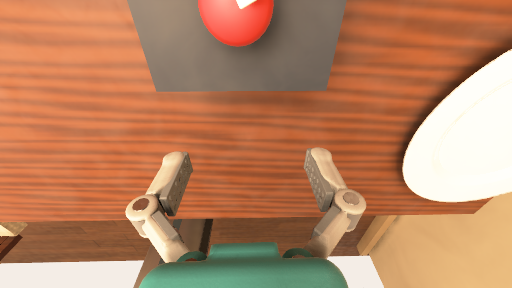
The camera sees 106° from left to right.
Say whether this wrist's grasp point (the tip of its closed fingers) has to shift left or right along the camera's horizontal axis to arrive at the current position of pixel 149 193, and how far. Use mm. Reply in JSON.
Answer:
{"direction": "left", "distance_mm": 45}

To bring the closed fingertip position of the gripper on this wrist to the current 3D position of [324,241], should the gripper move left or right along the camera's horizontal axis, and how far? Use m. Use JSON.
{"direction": "right", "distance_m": 0.031}

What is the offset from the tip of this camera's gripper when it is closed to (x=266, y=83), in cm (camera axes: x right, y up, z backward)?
(1.2, 5.1, -1.5)

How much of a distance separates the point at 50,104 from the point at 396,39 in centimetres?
36.5

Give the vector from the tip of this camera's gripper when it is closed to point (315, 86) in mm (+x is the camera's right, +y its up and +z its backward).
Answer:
(47, 49, -17)

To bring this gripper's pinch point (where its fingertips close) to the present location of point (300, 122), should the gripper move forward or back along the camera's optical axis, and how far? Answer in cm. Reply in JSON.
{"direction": "forward", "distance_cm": 11.6}

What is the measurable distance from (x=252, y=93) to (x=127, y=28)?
127 millimetres

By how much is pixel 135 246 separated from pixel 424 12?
2.688 m

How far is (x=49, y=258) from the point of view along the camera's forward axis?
87.09 inches

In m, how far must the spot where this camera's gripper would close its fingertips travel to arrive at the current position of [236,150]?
0.141

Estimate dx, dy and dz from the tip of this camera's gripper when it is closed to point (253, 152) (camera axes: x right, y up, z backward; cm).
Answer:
(0.1, -0.3, -14.3)

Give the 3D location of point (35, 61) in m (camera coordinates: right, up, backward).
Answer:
(-0.213, 0.080, -0.188)

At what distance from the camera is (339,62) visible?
19.4 centimetres

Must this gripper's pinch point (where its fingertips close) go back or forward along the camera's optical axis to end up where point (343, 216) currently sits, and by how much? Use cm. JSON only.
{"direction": "back", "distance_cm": 4.1}

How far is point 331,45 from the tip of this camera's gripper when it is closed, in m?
0.087

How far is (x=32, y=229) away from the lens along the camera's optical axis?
1.845 m

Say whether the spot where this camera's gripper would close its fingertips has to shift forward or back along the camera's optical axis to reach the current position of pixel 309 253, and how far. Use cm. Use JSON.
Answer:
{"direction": "back", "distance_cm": 5.3}

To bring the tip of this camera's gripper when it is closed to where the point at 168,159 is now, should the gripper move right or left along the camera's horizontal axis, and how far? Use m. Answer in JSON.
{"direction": "left", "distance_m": 0.044}

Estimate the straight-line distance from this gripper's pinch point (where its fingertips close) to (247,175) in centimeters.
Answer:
17.4

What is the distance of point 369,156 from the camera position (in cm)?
27.1
